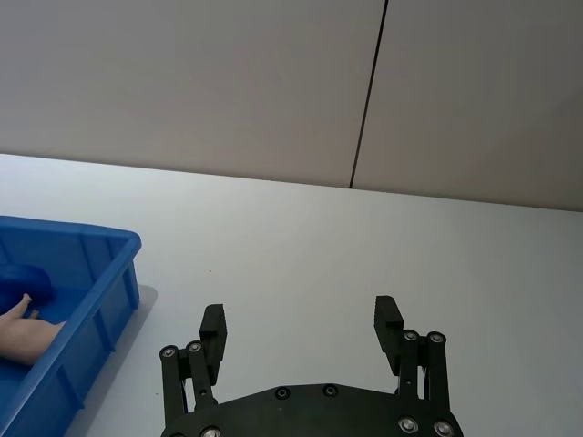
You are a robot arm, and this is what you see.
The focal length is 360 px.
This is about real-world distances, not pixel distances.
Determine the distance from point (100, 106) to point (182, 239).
approximately 25.4cm
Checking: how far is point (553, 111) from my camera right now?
approximately 48.7cm
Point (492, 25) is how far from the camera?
approximately 43.4cm
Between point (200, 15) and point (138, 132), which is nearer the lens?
point (200, 15)
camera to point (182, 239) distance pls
approximately 42.3cm
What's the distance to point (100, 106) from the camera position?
approximately 51.2cm
